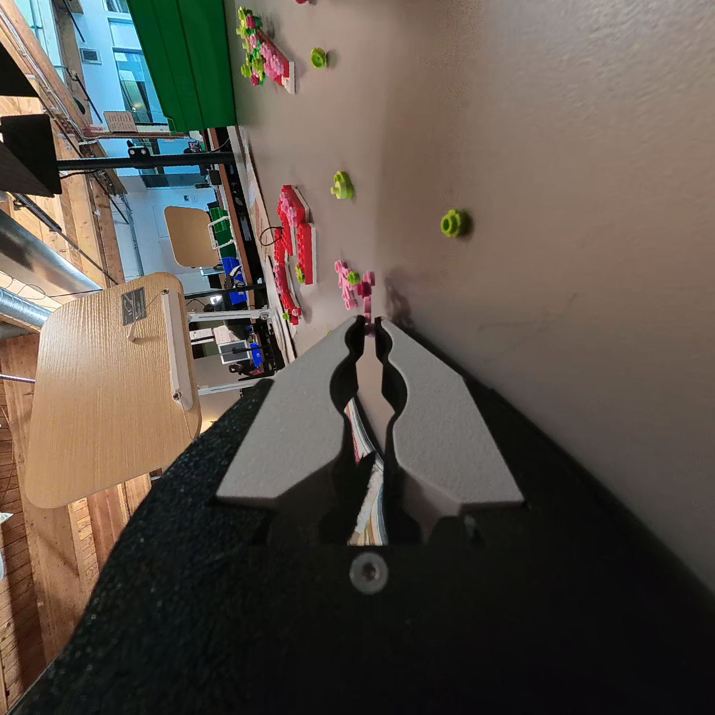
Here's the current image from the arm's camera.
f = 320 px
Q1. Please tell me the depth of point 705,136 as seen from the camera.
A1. 42 mm

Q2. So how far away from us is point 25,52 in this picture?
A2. 4350 mm

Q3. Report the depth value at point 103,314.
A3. 547 mm

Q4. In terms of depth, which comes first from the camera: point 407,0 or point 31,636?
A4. Point 407,0

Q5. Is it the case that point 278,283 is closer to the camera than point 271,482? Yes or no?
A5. No

